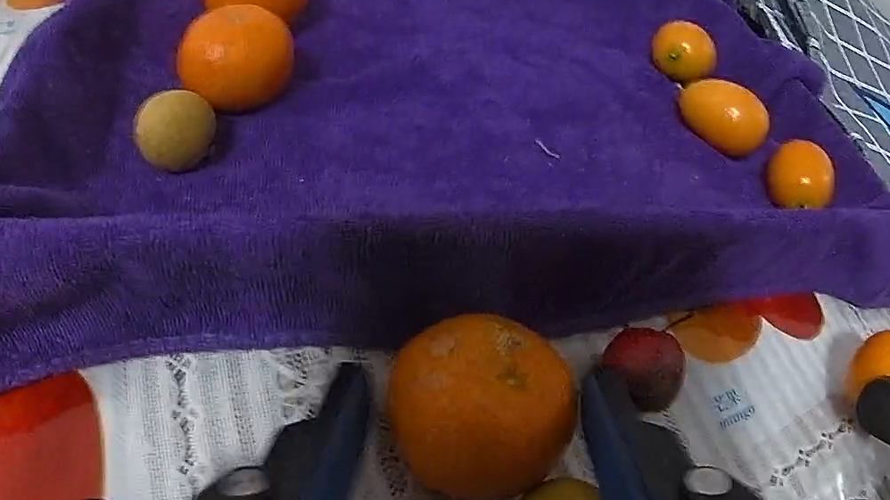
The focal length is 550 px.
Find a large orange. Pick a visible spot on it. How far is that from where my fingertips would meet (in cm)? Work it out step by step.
Where the fingertips would meet: at (474, 379), depth ≈ 13.1 cm
Large orange: at (482, 405), depth ≈ 10.1 cm
Forward = object depth − fingertip depth = 10.1 − 13.1 = -3.0 cm
Right of the fingertips ≈ 0.2 cm
Down from the fingertips ≈ -0.3 cm
Total distance = √(forward² + right² + down²) = √((-3.0)² + 0.2² + (-0.3)²) = 3.0 cm
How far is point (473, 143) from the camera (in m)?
0.189
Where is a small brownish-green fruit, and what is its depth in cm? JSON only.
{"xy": [175, 129], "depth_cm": 13.8}
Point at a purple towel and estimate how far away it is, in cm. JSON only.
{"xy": [396, 154], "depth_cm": 17.6}
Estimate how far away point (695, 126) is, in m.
0.227
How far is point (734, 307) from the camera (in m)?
0.177
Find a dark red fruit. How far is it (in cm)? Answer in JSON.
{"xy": [646, 365], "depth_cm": 13.3}
